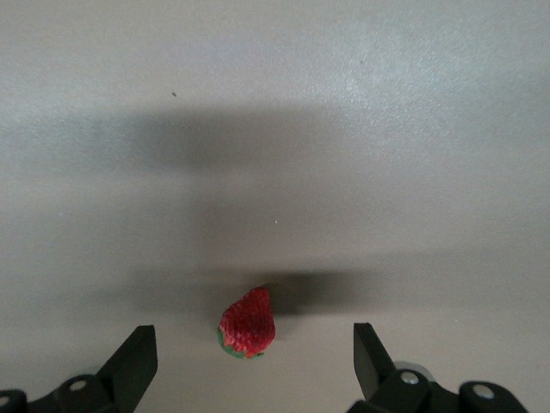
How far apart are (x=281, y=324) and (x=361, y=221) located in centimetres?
7.9

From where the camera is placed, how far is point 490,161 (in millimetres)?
171

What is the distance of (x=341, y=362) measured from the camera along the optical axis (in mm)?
207

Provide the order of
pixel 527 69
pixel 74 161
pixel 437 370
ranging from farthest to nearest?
pixel 437 370 → pixel 74 161 → pixel 527 69

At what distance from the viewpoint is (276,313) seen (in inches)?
7.91

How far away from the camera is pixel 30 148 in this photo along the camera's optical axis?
18.3 cm

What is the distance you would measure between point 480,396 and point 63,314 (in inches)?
8.83

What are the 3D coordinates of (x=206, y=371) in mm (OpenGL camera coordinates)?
(-44, -106, -215)

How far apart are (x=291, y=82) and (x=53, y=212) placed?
152 millimetres

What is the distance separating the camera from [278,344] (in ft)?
0.68

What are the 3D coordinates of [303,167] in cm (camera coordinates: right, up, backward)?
(1.5, 2.1, -17.7)

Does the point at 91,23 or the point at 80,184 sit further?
the point at 80,184

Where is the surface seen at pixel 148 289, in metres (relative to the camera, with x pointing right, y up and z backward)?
(-0.076, -0.050, -0.202)

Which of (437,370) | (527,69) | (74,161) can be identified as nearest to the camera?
(527,69)

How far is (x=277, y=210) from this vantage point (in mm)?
184

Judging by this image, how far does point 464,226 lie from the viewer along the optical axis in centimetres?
18.0

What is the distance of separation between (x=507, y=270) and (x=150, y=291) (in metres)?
0.21

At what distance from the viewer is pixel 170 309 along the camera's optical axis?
0.20m

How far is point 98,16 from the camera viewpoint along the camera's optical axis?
0.538 ft

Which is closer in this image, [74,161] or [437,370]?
[74,161]

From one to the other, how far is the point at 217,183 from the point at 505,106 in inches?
5.91

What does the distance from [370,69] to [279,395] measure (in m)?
0.20
